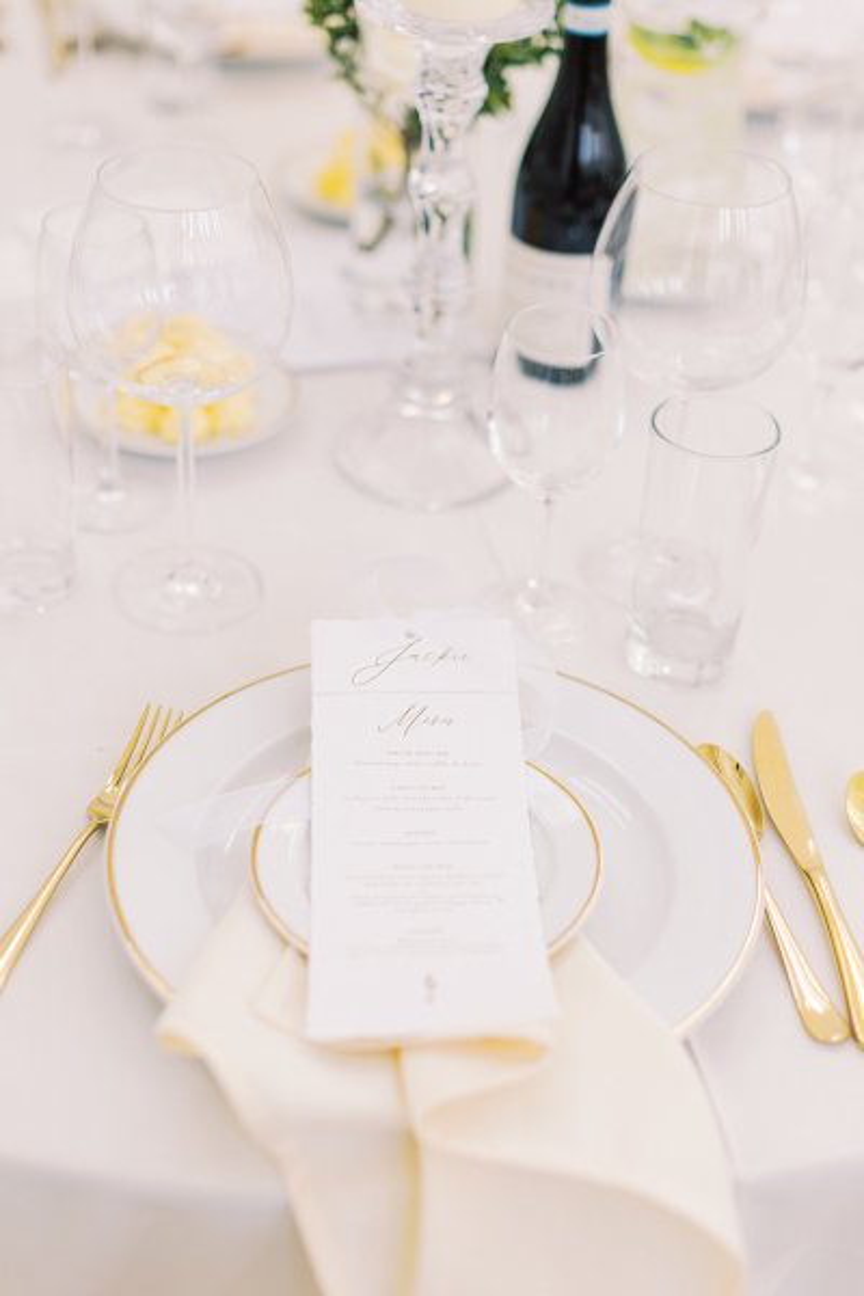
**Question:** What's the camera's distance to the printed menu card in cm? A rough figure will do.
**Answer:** 91

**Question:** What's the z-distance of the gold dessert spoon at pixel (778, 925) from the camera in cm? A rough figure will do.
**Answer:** 92

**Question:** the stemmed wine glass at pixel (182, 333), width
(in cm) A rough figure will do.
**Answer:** 10

